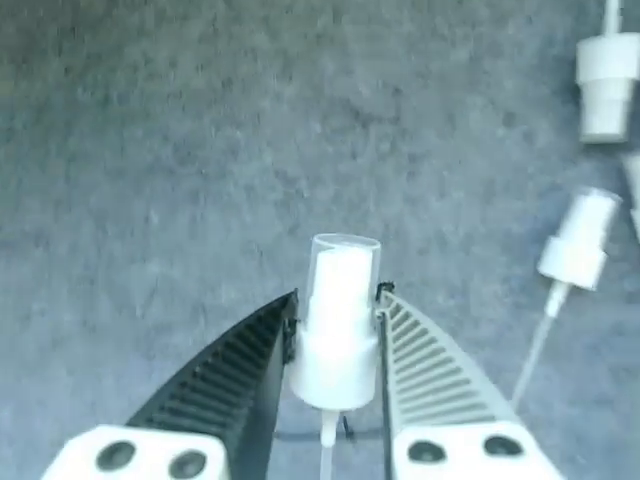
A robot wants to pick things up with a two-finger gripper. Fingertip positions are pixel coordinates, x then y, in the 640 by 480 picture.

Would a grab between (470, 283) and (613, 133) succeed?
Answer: No

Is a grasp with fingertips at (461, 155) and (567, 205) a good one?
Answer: No

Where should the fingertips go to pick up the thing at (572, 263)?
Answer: [[525, 220], [625, 249]]

